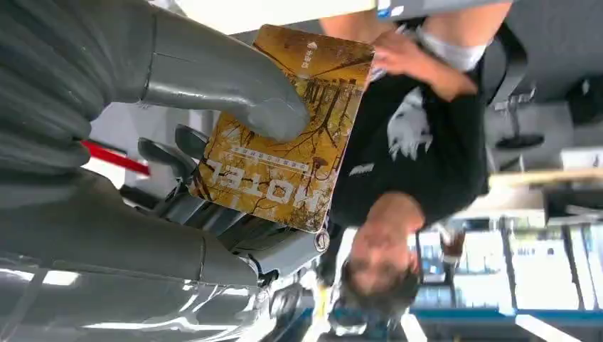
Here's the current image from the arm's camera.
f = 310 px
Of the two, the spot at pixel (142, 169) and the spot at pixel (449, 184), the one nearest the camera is the spot at pixel (449, 184).
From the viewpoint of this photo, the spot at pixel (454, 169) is 84.4 centimeters away.
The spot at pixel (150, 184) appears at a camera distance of 122.3 centimeters.
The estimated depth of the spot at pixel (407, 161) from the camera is 88.2 centimeters.
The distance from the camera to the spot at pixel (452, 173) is 84.7 centimeters.
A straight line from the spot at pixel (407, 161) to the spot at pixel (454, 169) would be 12.6 centimeters long.
